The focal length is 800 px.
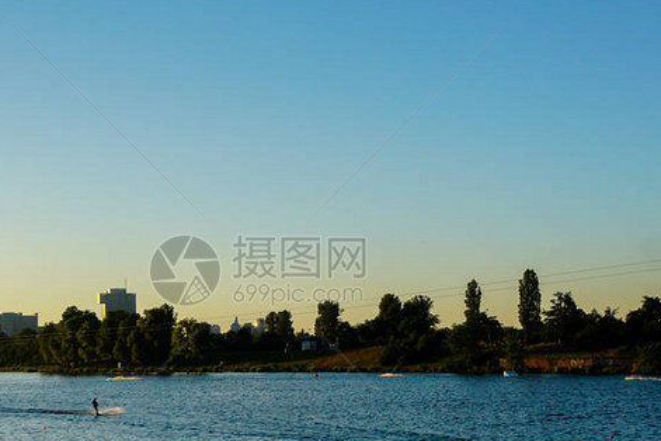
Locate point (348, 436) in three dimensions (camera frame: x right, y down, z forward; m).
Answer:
(1.25, 15.28, 55.87)

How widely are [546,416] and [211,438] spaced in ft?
107

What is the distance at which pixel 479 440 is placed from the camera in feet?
176

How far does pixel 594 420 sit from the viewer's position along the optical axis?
2630 inches

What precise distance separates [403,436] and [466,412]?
2292 cm

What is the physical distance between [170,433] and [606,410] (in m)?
41.7

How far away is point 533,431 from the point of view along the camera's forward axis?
194 feet

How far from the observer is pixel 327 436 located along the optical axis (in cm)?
5586

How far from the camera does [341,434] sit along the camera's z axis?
56.8m

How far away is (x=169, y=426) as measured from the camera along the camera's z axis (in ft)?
211

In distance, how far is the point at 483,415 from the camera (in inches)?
2894

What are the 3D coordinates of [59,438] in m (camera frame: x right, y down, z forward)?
(-19.50, 15.75, 55.16)

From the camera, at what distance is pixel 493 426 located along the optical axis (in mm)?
62901

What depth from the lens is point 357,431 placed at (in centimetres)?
5889

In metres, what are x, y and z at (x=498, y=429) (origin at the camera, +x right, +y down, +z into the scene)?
(12.62, 15.84, 60.82)
